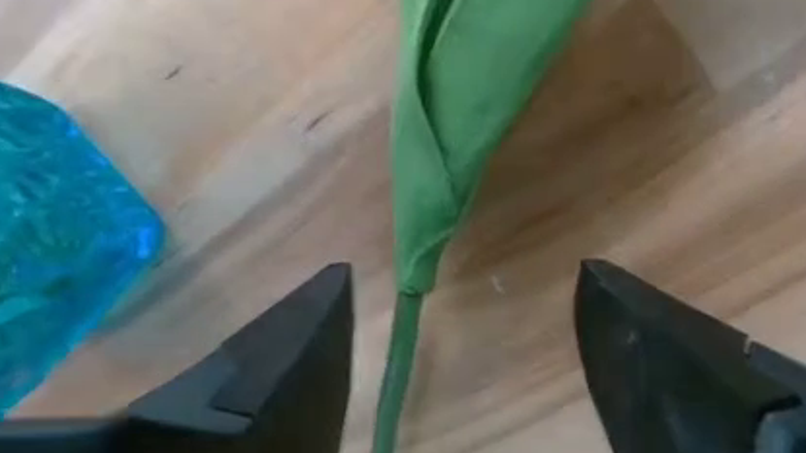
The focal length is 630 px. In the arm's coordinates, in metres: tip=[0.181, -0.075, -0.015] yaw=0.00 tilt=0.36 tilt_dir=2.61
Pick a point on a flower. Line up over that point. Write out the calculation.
Flower: pixel (447, 84)
Going straight down, the gripper lands at: (481, 288)
Error right in the picture ≈ -0.004 m
Error up in the picture ≈ 0.035 m
Picture right, in the arm's axes = (cos(yaw), sin(yaw)) = (cos(0.00), sin(0.00)) = (1.000, 0.000)
Picture up, in the arm's axes = (-sin(yaw), cos(yaw)) = (0.000, 1.000)
Move = error right × picture right + error up × picture up = -0.004 × (1.000, 0.000) + 0.035 × (0.000, 1.000) = (-0.004, 0.035) m
New position = tip + move = (0.181, -0.075) + (-0.004, 0.035) = (0.177, -0.040) m
Distance to move = √((-0.004)² + 0.035²) = 0.035 m
Lined up before the move (within 0.02 m)? 0.035 ≥ 0.02, so no
